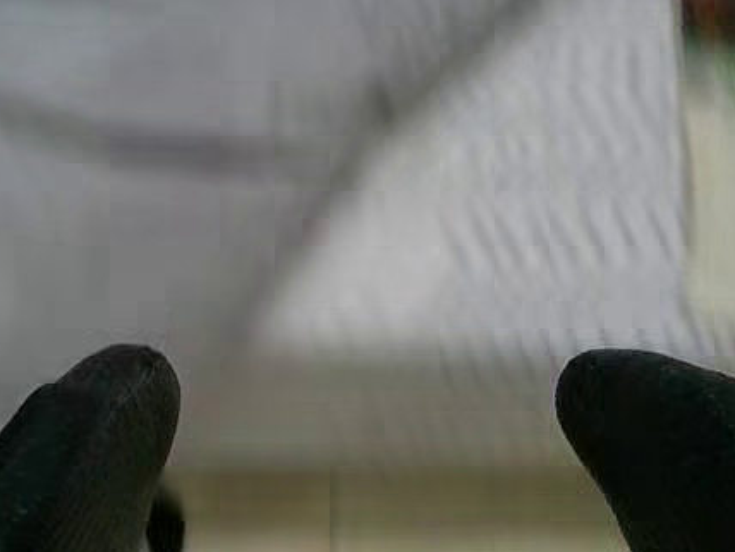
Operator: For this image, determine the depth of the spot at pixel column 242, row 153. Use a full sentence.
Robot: The distance between the camera and the spot at pixel column 242, row 153 comes out to 30.9 centimeters.
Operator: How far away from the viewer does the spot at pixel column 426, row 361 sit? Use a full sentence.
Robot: Relative to the camera, the spot at pixel column 426, row 361 sits at a depth of 36.0 centimeters.
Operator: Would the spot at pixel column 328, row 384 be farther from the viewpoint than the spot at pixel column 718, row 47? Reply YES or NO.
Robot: NO
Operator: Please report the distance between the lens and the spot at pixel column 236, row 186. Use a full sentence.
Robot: The spot at pixel column 236, row 186 is at a depth of 30.5 centimeters.
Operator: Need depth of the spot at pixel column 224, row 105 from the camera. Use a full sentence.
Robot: From the lens, the spot at pixel column 224, row 105 is about 31.5 centimeters away.
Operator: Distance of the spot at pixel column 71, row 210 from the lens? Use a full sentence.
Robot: The distance between the lens and the spot at pixel column 71, row 210 is 28.2 centimeters.
